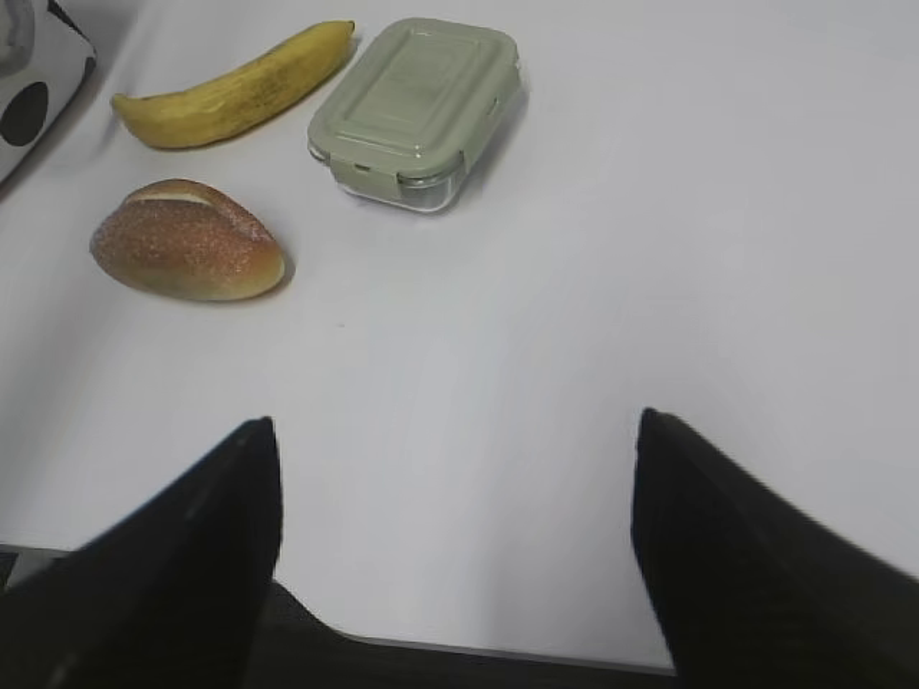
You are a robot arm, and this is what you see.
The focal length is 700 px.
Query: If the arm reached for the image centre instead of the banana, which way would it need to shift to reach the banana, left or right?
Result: Left
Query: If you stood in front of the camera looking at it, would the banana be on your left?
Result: No
